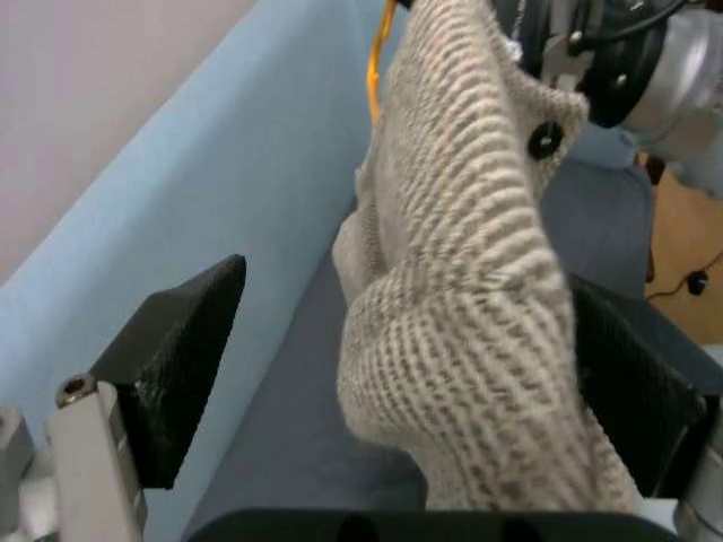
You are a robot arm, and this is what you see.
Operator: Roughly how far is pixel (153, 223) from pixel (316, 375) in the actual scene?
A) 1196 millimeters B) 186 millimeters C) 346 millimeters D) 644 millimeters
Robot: C
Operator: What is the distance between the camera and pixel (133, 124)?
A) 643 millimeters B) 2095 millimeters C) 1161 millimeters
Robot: A
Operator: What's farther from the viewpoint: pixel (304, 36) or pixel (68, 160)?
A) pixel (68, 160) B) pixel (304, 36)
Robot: B
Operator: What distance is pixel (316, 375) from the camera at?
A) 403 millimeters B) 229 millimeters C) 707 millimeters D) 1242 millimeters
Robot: C
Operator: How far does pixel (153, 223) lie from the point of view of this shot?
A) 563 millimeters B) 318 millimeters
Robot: A
